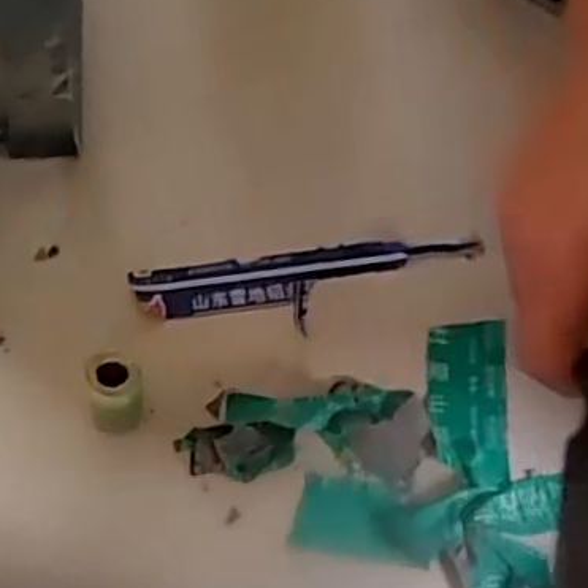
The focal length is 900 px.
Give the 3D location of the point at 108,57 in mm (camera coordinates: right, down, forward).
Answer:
(-124, -154, 610)

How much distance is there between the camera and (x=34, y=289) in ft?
1.605

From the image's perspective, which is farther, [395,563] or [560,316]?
[395,563]

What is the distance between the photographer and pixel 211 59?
0.605 meters

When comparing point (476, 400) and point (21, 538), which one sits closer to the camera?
point (21, 538)

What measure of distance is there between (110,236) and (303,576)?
0.219 m

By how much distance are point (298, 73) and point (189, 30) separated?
7.7 centimetres

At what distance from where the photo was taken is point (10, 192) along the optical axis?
0.512 meters

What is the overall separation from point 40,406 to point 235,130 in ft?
0.776

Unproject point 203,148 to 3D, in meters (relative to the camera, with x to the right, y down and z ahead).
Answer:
(-0.061, -0.094, 0.605)

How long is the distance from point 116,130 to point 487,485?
327 mm

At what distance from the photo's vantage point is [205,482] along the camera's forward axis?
44.8 centimetres

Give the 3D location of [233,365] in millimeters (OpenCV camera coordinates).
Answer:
(-33, 39, 485)

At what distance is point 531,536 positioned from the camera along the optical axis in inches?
18.24

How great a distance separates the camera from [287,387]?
1.586 feet

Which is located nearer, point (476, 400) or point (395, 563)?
point (395, 563)

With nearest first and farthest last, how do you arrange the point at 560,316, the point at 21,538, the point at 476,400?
the point at 560,316 < the point at 21,538 < the point at 476,400

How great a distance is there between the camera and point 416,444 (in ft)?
1.558

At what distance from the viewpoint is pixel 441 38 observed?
0.599 meters

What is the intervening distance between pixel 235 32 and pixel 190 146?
0.075 metres

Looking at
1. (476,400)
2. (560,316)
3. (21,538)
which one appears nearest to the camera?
(560,316)

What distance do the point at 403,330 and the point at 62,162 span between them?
215 millimetres

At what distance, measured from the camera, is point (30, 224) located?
0.504 m
